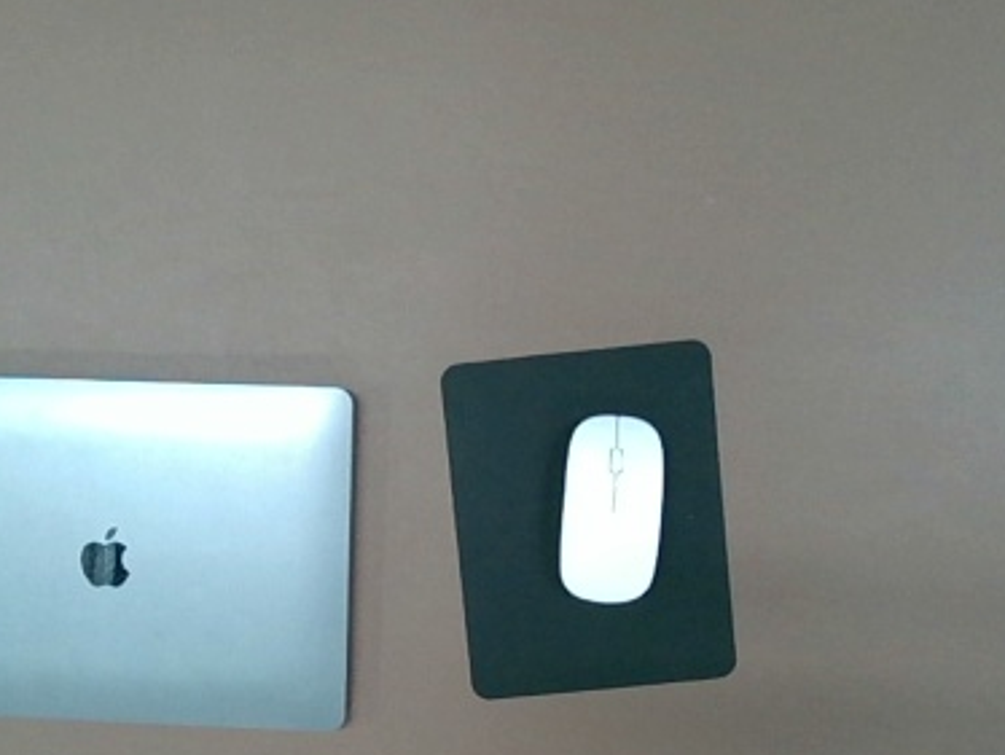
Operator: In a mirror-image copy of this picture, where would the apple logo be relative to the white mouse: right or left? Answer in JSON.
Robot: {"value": "right"}
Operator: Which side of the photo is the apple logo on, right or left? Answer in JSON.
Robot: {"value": "left"}
